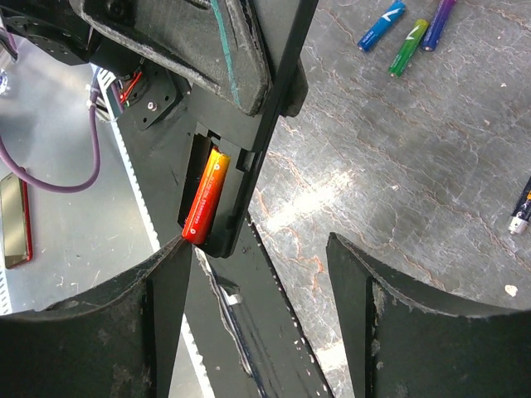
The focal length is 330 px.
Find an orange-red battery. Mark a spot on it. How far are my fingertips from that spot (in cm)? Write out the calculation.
Where the fingertips would meet: at (259, 239), depth ≈ 14.9 cm
Orange-red battery: at (197, 223), depth ≈ 13.6 cm
Ahead = object depth - fingertip depth = 13.6 - 14.9 = -1.3 cm
Right of the fingertips ≈ -2.5 cm
Down from the fingertips ≈ -0.8 cm
Straight-line distance = √(ahead² + right² + down²) = √((-1.3)² + (-2.5)² + (-0.8)²) = 2.9 cm
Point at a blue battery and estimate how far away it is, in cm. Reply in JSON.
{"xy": [393, 12], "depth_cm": 24.9}
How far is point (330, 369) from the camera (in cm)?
26.1
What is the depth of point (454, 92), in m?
0.232
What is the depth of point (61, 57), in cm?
32.8
